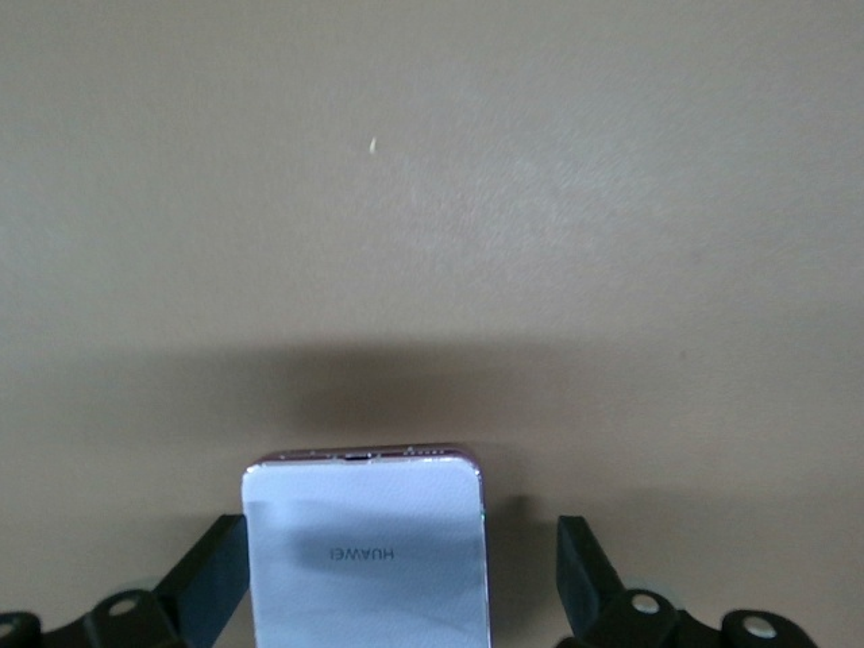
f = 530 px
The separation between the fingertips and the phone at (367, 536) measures 12 mm.
